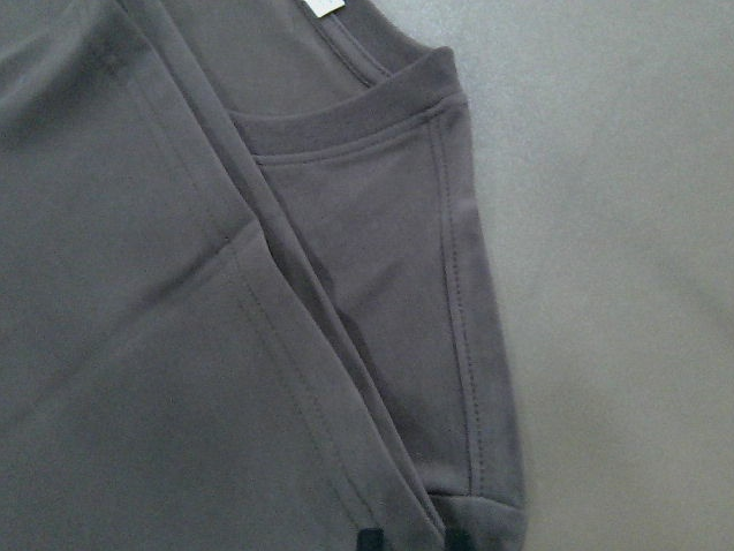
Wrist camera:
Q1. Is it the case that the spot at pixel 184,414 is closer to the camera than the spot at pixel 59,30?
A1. yes

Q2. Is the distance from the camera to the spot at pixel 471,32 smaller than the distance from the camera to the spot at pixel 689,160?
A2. no

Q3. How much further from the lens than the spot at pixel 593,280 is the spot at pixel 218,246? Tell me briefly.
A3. 2.9 cm.

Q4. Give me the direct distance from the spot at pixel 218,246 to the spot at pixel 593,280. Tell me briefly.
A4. The distance is about 13.0 cm.

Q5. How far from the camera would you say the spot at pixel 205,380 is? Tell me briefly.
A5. Estimated at 18.8 cm.

